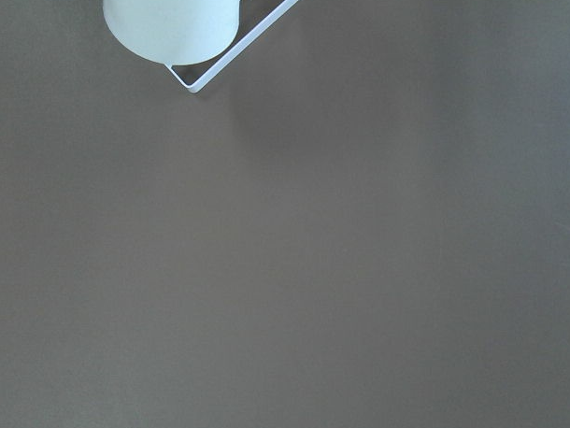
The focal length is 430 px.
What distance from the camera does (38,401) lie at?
341 mm

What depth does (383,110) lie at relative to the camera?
33.2cm

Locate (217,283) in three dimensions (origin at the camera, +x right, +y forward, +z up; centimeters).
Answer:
(-5.2, 33.6, -5.4)

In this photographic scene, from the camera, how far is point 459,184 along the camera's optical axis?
1.081 feet

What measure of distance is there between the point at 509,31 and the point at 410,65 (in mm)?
79

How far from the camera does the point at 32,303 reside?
342mm

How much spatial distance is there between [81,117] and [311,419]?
294mm

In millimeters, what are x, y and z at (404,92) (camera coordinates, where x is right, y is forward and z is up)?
(91, 332, 92)

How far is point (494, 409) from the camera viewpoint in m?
0.33

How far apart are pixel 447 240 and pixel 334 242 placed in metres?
0.09

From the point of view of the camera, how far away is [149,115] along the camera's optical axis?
33.9cm

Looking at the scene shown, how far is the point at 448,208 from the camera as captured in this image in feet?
1.08

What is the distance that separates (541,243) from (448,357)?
111mm

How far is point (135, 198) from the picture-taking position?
0.34 m

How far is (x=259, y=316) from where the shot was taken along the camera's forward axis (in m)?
0.33

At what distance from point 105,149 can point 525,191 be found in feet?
1.06

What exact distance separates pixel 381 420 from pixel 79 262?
0.863ft

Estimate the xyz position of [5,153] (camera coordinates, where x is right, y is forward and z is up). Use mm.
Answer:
(-223, 344, 48)
